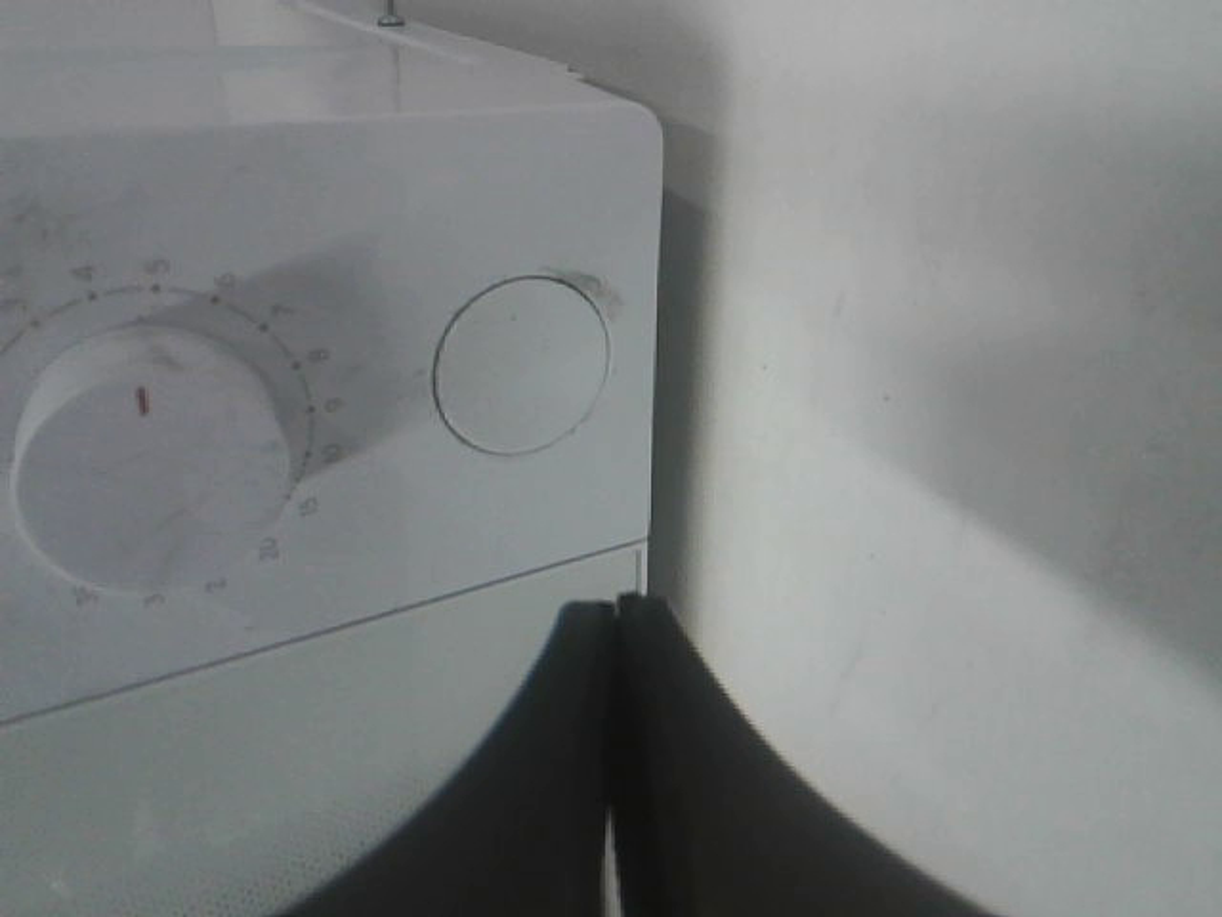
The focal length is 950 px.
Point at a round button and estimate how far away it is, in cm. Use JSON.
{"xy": [522, 363], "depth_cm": 18.4}
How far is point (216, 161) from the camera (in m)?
0.148
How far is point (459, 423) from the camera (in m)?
0.183
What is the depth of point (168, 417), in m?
0.142
